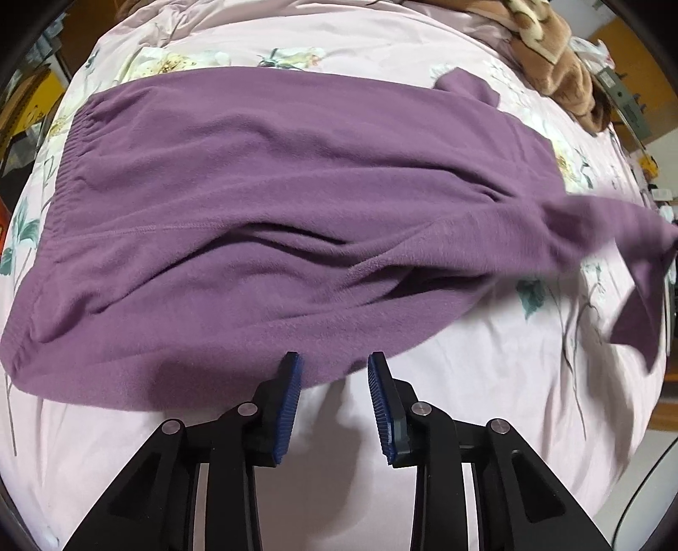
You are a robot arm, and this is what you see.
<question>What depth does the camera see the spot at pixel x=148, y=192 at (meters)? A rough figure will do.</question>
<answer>0.14 metres</answer>
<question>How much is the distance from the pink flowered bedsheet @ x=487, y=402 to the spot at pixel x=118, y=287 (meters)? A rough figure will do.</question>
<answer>0.27 metres</answer>
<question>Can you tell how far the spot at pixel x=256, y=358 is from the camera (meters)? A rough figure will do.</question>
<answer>0.13 metres</answer>
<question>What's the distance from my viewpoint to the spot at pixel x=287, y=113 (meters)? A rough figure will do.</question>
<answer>0.16 metres</answer>
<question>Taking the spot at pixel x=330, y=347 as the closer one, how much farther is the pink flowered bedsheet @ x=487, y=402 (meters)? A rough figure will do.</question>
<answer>0.03 metres</answer>
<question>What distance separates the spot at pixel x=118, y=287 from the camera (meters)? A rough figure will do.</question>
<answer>0.12 metres</answer>
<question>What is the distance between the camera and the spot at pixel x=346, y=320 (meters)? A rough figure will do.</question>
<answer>0.14 metres</answer>
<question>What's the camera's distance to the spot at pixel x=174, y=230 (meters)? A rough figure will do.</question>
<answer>0.13 metres</answer>
